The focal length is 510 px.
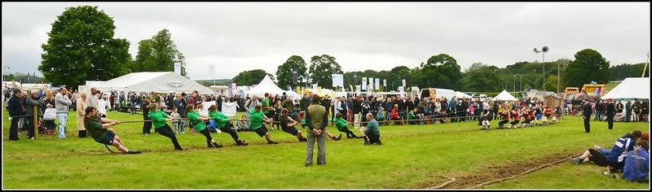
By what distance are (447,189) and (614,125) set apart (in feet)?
75.8

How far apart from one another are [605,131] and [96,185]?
22829 mm

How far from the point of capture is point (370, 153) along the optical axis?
14164mm

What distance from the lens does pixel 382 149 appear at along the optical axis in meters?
15.2

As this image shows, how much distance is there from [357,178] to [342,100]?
54.6ft

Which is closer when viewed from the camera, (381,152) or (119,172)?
(119,172)

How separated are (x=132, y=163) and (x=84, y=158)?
1428 mm

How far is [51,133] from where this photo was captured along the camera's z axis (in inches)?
643

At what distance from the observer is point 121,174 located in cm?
997

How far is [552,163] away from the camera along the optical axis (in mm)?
13055

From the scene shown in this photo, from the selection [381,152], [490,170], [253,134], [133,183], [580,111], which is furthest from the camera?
[580,111]

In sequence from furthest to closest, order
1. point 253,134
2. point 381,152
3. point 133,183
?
point 253,134 → point 381,152 → point 133,183

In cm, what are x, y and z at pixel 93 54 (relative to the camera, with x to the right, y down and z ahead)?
(-2335, -421, 5084)

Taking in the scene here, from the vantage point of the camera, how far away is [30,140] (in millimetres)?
14617

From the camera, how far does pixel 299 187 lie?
905 cm

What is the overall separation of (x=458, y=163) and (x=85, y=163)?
8705 mm

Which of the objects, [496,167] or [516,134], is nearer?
[496,167]

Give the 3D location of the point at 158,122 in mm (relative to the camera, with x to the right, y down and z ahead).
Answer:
(-4767, 754, 14422)

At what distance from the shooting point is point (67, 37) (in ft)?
162

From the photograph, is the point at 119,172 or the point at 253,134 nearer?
the point at 119,172

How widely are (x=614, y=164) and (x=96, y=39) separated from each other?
50955 millimetres

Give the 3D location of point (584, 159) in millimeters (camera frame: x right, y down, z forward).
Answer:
(6614, 1615, 12953)

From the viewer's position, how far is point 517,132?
23156 millimetres
